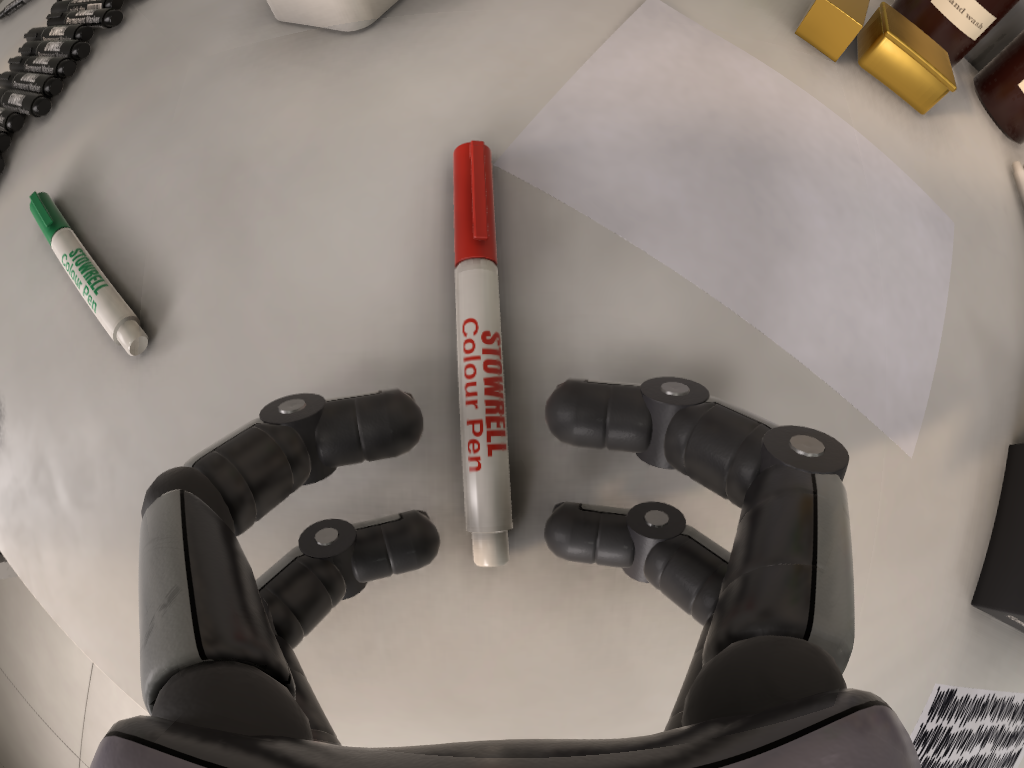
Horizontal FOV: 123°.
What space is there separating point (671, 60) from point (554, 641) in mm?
245

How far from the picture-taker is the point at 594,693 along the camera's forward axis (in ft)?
0.44

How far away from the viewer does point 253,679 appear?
39 millimetres

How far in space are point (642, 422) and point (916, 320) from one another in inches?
6.82

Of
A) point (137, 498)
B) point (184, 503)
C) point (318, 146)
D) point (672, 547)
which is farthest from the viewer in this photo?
point (318, 146)

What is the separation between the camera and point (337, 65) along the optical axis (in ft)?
0.56

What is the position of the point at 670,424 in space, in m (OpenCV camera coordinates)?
(0.033, 0.008, 0.096)

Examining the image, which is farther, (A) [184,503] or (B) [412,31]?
(B) [412,31]

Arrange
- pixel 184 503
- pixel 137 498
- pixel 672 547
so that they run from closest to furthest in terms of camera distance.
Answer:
pixel 184 503
pixel 672 547
pixel 137 498

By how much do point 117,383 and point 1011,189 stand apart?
1.792 ft

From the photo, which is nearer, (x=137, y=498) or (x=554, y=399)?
(x=554, y=399)

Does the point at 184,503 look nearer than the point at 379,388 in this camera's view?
Yes

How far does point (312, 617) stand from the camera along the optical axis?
0.10 meters

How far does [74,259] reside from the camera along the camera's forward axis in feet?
0.45

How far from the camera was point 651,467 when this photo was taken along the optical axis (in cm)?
14.7

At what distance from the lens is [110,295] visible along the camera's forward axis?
0.14 m

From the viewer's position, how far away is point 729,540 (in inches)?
5.65

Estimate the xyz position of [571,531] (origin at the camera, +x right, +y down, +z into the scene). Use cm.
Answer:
(1.5, 3.8, 11.8)

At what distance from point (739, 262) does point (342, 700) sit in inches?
8.31

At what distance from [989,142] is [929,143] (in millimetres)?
114

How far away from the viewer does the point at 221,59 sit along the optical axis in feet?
0.57

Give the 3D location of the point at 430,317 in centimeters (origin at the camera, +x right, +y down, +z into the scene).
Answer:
(-2.7, -2.2, 15.3)

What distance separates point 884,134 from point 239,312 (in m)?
0.33
